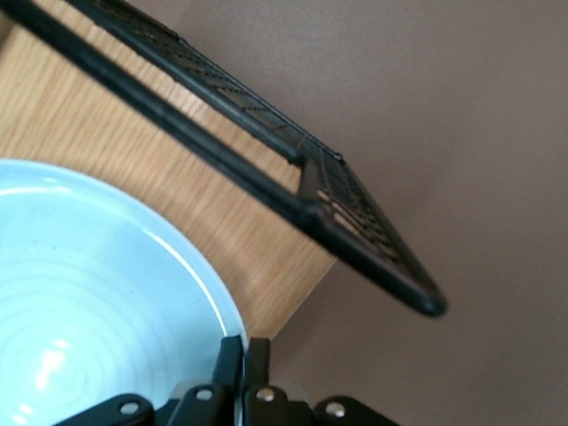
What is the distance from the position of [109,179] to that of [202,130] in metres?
0.102

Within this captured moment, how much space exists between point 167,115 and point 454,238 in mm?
286

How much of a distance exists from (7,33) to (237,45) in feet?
0.556

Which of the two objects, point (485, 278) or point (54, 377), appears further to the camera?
point (485, 278)

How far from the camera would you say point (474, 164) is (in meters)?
0.302

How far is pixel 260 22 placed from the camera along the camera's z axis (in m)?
0.291

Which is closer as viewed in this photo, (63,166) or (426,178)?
(63,166)

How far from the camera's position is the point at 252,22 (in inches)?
11.47

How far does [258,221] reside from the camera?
163 millimetres

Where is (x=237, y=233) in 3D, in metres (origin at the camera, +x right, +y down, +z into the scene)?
(-0.018, 0.008, 0.164)

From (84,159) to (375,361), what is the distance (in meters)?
0.274

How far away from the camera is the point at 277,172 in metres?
0.152

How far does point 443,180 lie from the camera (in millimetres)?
306

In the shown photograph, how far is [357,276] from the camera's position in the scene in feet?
1.074

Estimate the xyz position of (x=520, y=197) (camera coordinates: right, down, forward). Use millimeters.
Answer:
(168, -11, 304)

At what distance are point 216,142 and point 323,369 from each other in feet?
1.023

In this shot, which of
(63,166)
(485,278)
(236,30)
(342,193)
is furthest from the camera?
(485,278)

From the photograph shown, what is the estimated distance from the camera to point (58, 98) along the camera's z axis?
0.153 metres

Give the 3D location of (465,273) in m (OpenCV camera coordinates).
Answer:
(0.136, 0.046, 0.320)

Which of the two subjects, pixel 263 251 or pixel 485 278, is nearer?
pixel 263 251

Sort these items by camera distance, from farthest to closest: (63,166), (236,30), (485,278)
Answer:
(485,278) → (236,30) → (63,166)

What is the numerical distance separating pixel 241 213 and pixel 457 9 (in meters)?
0.222

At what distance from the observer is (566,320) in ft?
1.055
